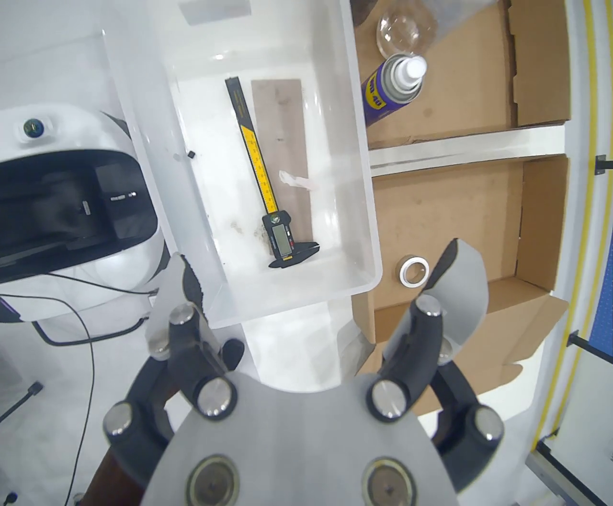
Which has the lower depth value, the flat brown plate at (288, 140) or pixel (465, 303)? Going with pixel (465, 303).
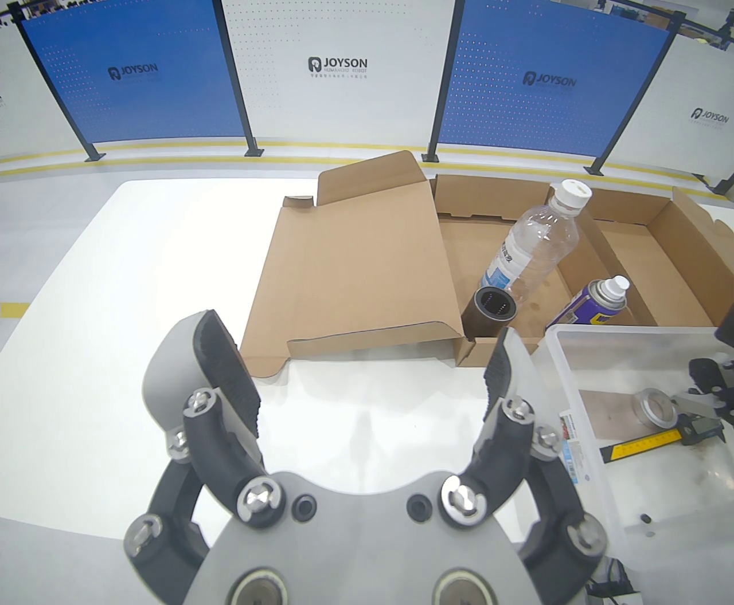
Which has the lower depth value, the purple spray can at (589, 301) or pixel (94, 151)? Going with the purple spray can at (589, 301).
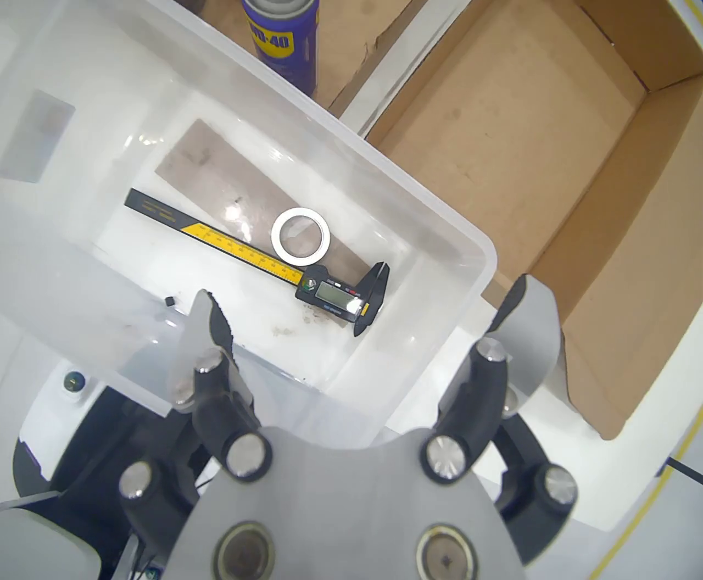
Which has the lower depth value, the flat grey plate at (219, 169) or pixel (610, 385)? Going with the flat grey plate at (219, 169).
